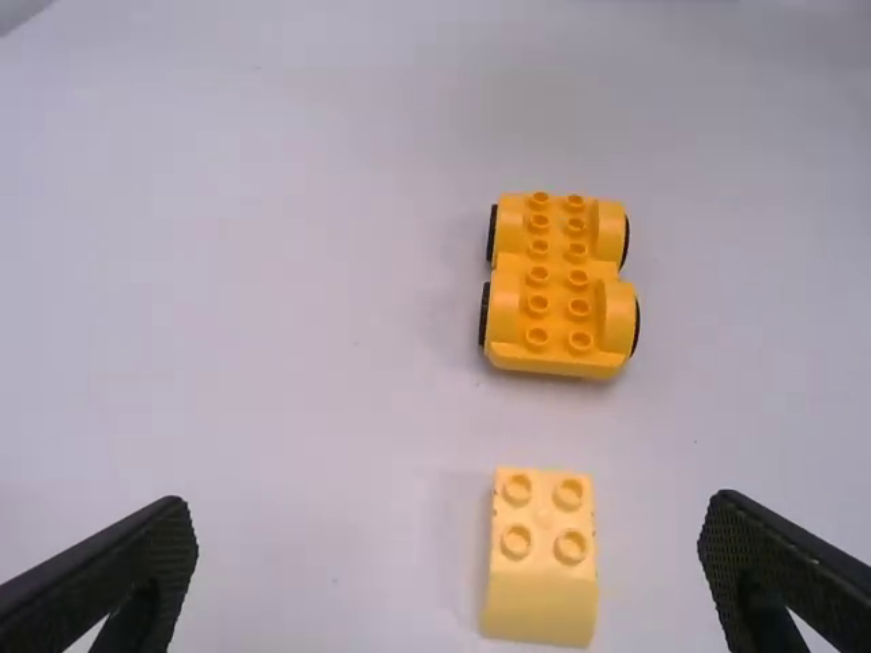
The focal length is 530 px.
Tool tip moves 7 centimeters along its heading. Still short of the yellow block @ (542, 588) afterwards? no
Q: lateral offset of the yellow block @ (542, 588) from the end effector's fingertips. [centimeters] 2.7 centimeters right
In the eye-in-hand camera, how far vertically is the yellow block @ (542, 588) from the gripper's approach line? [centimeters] 6.0 centimeters down
